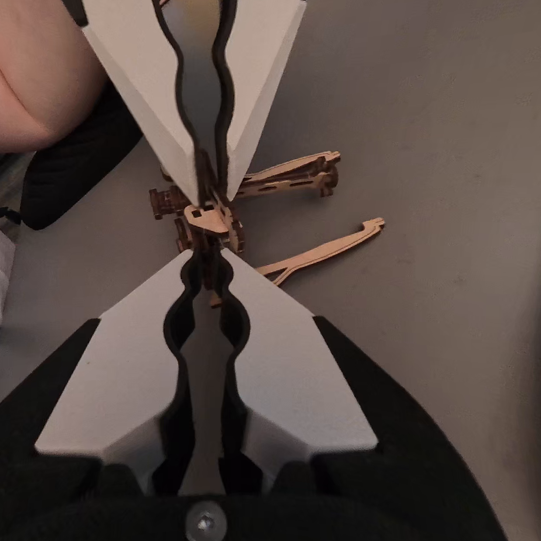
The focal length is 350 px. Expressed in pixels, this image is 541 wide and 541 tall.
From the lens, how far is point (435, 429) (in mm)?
73

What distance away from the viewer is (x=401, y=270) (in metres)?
0.146

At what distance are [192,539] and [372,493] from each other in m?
0.030

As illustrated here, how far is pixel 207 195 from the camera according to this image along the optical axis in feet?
0.429

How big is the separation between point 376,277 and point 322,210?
0.145 ft

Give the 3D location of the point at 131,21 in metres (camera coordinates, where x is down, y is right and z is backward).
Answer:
(-0.067, -0.038, -0.092)

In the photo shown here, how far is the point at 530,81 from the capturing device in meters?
0.156

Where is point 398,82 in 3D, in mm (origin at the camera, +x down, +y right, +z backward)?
(-91, 59, -186)

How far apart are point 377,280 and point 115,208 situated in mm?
212

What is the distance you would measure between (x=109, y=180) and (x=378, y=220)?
0.236 meters

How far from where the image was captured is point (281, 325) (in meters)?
0.094

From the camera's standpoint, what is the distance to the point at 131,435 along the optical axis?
0.202ft

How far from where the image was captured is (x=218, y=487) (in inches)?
5.52

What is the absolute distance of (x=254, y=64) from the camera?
0.107 meters

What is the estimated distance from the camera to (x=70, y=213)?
302mm

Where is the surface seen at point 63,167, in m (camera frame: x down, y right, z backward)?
(-0.099, -0.199, -0.310)
